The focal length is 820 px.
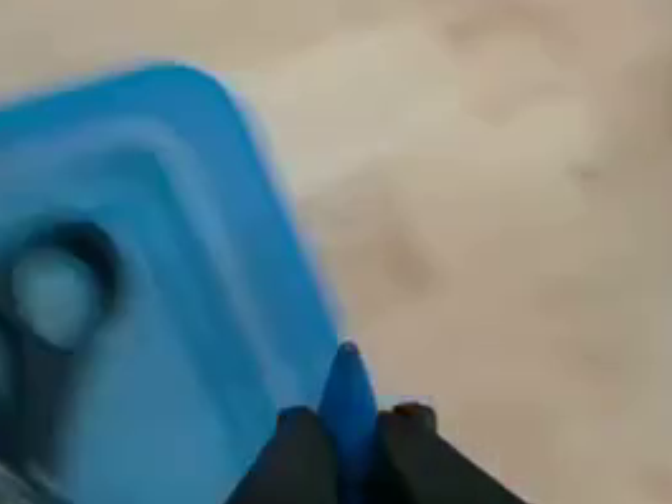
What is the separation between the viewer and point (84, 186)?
235 mm

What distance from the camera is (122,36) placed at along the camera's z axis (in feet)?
0.839

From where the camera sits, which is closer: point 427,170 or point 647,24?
point 427,170

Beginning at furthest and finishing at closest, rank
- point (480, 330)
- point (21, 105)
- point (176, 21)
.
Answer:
point (480, 330)
point (176, 21)
point (21, 105)

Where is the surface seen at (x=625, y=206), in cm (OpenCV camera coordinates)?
(12.0, -1.9, 35.9)

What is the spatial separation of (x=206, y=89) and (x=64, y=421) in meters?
0.115

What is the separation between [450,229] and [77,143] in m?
0.139

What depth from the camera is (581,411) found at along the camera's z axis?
32.3 cm

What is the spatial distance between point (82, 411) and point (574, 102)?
0.240 meters

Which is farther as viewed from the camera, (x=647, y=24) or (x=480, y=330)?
(x=647, y=24)

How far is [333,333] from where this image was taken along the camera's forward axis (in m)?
0.270

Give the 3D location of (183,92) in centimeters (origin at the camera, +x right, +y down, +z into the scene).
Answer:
(-4.9, -5.1, 26.1)

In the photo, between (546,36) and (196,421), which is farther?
(546,36)

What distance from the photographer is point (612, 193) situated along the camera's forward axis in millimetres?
356

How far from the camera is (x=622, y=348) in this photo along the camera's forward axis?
0.341m

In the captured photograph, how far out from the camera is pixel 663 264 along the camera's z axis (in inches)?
14.33

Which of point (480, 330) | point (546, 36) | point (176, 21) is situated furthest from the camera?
point (546, 36)

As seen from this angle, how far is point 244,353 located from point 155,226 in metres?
0.047

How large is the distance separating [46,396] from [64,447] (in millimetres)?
15

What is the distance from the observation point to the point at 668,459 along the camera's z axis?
1.121ft

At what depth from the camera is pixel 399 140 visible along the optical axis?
11.96 inches

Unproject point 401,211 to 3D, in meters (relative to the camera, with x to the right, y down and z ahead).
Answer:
(0.022, -0.014, 0.298)

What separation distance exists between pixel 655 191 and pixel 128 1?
0.238 metres
